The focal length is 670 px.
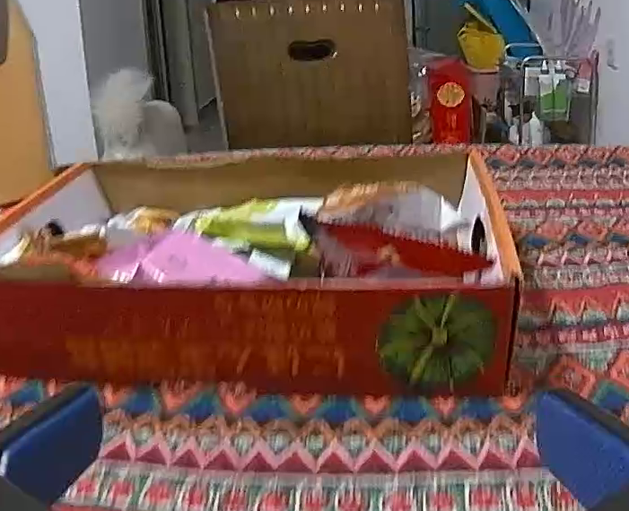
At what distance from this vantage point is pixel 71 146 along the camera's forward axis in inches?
113.37

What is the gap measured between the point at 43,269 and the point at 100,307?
0.041 m

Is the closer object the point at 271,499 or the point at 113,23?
the point at 271,499

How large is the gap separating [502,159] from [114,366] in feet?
1.641

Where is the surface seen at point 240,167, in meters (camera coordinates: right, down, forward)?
(-0.059, -0.070, 0.529)

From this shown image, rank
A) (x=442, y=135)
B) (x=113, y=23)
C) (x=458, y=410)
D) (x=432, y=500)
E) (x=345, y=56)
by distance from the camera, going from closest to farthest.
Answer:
(x=432, y=500) < (x=458, y=410) < (x=345, y=56) < (x=442, y=135) < (x=113, y=23)

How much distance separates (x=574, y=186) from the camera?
2.028 feet

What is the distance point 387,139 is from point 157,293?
102.4 centimetres

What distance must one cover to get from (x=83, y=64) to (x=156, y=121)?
655mm

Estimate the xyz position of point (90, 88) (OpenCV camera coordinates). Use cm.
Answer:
(-99.6, -73.5, 278.2)

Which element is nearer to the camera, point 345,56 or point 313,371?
point 313,371

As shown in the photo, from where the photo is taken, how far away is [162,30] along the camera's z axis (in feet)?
12.351

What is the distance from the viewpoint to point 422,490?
0.275 metres

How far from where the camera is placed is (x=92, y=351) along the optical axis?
0.348 meters

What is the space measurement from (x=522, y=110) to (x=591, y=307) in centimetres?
177.1

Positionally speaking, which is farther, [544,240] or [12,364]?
[544,240]

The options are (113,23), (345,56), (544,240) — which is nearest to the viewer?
(544,240)

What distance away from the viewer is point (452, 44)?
2.961 meters

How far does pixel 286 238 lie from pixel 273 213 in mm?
30

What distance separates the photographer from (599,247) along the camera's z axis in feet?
1.600

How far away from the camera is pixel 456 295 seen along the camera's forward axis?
0.997ft

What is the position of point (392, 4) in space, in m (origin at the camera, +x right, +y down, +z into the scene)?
(0.154, -0.496, 1.250)

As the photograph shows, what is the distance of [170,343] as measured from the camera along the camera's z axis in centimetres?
33.7
